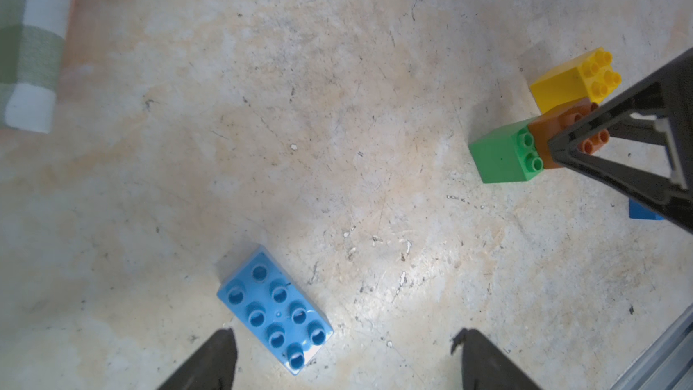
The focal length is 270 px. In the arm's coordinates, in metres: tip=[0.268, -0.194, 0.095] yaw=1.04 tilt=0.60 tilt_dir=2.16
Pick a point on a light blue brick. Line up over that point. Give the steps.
Light blue brick: at (275, 312)
Spot straight below the gripper: (300, 273)
Gap right in the image ≈ -0.016 m
Gap up in the image ≈ -0.015 m
Image right, in the arm's axes = (cos(yaw), sin(yaw)) = (cos(1.04), sin(1.04)) = (0.506, 0.862)
Image up, in the arm's axes = (-sin(yaw), cos(yaw)) = (-0.862, 0.506)
Move = gap right · image right + gap up · image up = -0.016 · (0.506, 0.862) + (-0.015) · (-0.862, 0.506) = (0.005, -0.021) m
Goal = tip + move = (0.268, -0.194) + (0.005, -0.021) = (0.273, -0.215) m
Length of the move = √(0.005² + (-0.021)²) = 0.022 m
Lined up before moving (within 0.02 m)? 0.022 ≥ 0.02, so no
